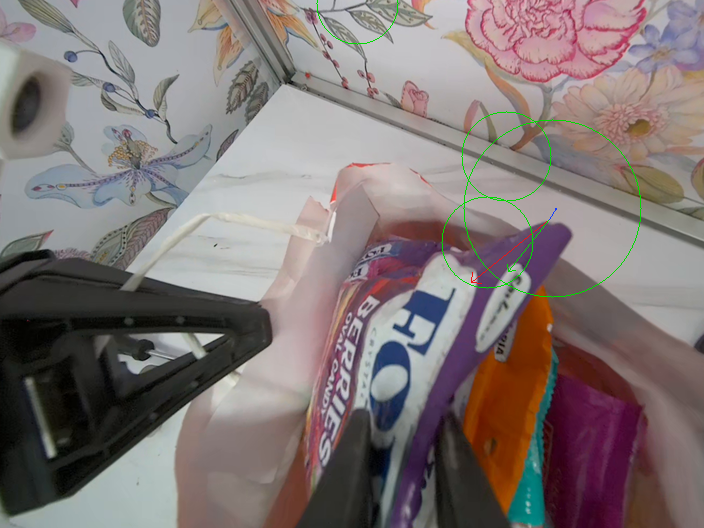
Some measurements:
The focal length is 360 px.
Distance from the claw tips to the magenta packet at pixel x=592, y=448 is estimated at 13.8 cm.
